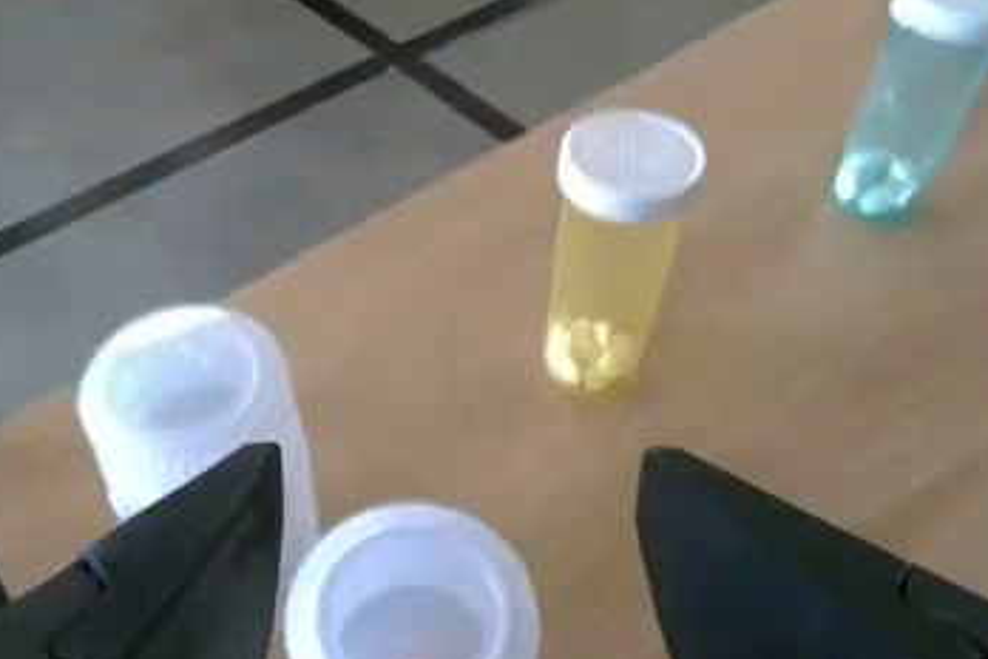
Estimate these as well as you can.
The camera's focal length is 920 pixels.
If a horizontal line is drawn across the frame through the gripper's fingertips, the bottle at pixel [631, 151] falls above it.
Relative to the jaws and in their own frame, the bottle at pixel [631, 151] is 3.4 centimetres to the right, 2.8 centimetres up and 7.6 centimetres forward.
